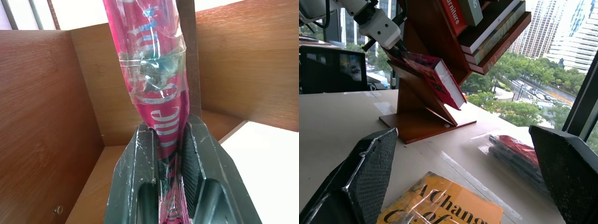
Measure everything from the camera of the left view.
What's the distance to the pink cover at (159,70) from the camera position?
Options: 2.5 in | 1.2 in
2.5 in
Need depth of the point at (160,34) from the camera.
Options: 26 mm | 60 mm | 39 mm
60 mm
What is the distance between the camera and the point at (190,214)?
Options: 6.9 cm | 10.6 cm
6.9 cm
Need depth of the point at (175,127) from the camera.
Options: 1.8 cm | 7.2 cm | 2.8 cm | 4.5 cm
7.2 cm
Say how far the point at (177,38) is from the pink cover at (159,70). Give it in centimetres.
1.3 cm.
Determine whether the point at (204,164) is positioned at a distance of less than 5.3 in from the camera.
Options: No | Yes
Yes
